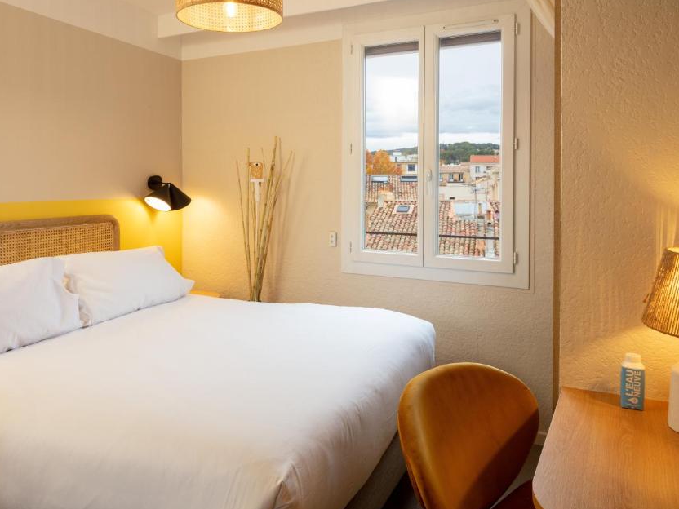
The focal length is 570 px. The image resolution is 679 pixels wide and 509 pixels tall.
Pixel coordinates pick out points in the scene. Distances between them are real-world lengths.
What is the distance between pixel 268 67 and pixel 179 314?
183 centimetres

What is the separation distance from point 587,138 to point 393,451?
1.47 meters

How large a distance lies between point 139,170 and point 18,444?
2463 millimetres

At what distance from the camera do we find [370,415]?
6.62ft

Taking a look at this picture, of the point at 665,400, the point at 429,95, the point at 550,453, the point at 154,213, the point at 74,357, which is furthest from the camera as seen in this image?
the point at 154,213

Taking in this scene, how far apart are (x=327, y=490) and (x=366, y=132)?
7.87 ft

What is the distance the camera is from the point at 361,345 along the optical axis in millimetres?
2473

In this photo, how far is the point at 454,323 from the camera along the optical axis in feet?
11.0

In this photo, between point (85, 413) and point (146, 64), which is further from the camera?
point (146, 64)

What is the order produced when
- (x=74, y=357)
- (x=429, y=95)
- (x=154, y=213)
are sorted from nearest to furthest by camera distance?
(x=74, y=357) < (x=429, y=95) < (x=154, y=213)

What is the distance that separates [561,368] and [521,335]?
1.48 m

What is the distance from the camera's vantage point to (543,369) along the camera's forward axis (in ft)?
10.2

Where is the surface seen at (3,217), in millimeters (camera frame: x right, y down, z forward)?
(-1773, -197, 3035)

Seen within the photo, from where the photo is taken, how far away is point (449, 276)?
3.35 metres

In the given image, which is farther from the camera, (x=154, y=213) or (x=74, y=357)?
(x=154, y=213)

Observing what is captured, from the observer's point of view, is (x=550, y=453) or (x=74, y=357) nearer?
(x=550, y=453)

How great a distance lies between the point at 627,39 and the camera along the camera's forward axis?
1.59 meters

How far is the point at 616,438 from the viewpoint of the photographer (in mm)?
1364

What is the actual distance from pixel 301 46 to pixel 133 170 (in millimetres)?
1381

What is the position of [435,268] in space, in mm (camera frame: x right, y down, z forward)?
(573, 85, 3398)

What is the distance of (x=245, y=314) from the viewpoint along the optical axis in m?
3.03

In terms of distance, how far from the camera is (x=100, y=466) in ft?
5.26

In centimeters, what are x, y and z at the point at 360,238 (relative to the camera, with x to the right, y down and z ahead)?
(13, -10, 362)
